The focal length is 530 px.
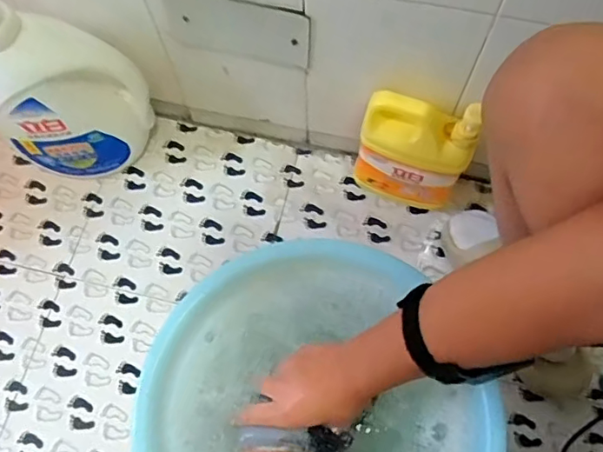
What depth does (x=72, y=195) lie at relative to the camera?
86.7 cm

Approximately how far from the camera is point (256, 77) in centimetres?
75.0

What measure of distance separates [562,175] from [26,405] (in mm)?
751

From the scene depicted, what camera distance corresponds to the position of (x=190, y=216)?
85.1cm

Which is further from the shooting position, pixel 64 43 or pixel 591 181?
pixel 64 43

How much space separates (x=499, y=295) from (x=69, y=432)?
0.649 metres

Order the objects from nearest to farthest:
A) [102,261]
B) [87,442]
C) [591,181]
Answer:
[591,181] < [87,442] < [102,261]

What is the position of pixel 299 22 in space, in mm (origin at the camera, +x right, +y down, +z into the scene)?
(-3, -236, 619)

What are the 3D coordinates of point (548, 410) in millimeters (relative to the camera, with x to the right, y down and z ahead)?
(339, 253, 733)

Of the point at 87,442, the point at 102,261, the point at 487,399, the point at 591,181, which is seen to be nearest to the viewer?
the point at 591,181

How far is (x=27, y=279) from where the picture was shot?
818 mm

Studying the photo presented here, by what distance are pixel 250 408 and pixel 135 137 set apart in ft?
1.496

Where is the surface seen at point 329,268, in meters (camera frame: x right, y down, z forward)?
(0.030, 0.045, 0.574)

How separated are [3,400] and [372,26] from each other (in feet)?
2.322

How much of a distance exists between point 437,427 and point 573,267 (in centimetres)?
27.6

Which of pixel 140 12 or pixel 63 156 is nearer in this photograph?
pixel 140 12

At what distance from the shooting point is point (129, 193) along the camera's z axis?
866 mm

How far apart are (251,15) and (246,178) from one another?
0.983 ft

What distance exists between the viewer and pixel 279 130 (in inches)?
34.64

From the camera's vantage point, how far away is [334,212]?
0.853 m

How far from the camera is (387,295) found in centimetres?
56.7

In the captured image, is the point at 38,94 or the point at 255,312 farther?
the point at 38,94

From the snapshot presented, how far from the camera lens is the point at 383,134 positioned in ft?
2.240
